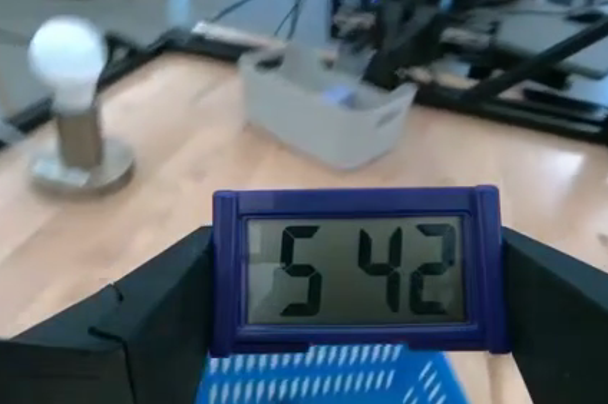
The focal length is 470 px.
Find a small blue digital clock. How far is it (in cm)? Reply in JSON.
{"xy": [354, 271], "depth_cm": 9.2}
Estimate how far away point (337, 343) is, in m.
0.09
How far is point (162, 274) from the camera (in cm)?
7.9
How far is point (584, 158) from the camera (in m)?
0.67
